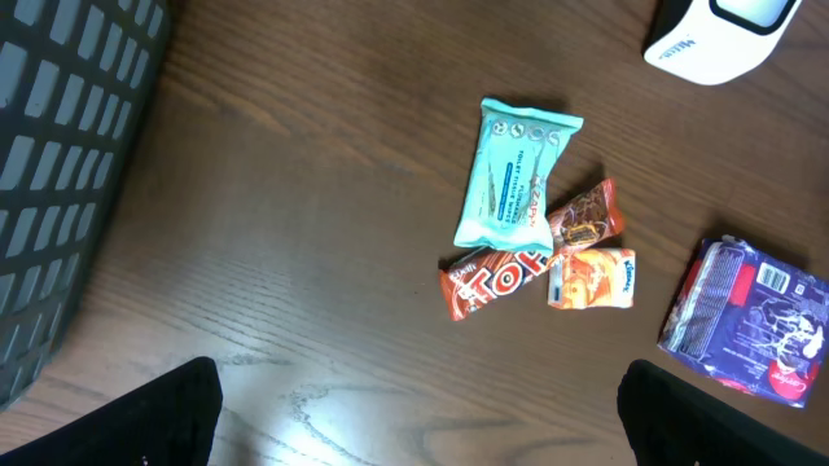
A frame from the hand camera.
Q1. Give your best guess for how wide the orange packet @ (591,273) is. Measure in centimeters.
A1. 5.0 centimeters

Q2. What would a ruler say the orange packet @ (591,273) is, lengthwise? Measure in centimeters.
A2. 7.4 centimeters

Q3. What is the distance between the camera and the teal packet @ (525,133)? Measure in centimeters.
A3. 34.6 centimeters

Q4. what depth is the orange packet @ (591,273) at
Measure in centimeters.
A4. 37.1 centimeters

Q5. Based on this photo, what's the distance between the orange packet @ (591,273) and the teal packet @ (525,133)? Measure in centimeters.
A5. 13.7 centimeters

